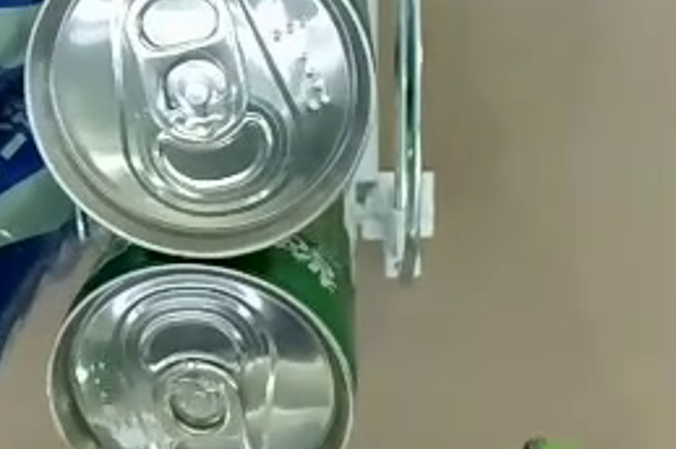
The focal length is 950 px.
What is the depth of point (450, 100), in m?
0.28
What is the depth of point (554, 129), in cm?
27.8
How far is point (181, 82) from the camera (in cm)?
13.3
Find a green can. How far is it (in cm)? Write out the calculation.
Position in the image: (202, 379)
Edge pixels: (53, 405), (354, 353)
Size in the image = sqrt((354 - 53)^2 + (405 - 353)^2) = 305 px
True size: about 5.1 cm
Distance from the camera = focal length * true size / size in the image = 950 * 5.1 / 305 = 15.9 cm
